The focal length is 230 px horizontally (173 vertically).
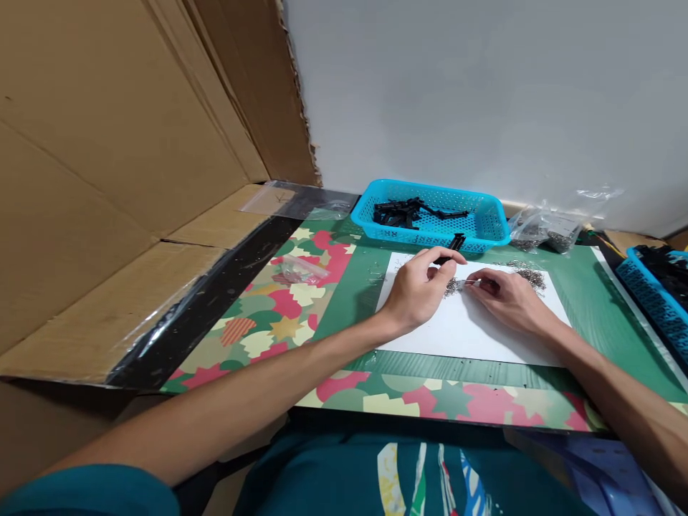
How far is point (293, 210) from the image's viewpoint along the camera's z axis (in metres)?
0.51

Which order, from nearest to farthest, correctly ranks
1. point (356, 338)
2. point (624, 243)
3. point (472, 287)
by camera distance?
point (356, 338) → point (472, 287) → point (624, 243)

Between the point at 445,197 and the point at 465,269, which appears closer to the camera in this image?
the point at 465,269

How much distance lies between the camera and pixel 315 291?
0.36 metres

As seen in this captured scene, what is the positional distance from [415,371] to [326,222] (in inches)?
14.34

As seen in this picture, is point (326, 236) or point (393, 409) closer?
point (393, 409)

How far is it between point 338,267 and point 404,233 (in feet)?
0.45

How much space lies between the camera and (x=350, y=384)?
0.27 m

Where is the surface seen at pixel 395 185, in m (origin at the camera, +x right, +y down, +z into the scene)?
(0.112, -0.217, 0.506)

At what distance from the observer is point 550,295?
0.30 m

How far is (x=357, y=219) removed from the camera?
1.332 feet

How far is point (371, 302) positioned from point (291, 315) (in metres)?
0.10

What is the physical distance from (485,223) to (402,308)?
354 mm

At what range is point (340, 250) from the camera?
420 mm

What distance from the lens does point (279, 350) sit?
1.001 ft

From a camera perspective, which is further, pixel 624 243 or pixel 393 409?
pixel 624 243

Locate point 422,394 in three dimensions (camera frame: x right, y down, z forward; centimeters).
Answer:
(8.5, 20.3, 24.4)

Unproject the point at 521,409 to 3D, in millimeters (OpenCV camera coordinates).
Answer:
(193, 229, 213)

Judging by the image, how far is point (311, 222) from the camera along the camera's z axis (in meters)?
0.48

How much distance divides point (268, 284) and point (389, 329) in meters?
0.21

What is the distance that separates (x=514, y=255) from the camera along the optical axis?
1.236ft

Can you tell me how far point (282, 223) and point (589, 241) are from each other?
649mm

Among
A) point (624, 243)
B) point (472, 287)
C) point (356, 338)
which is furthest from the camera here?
point (624, 243)
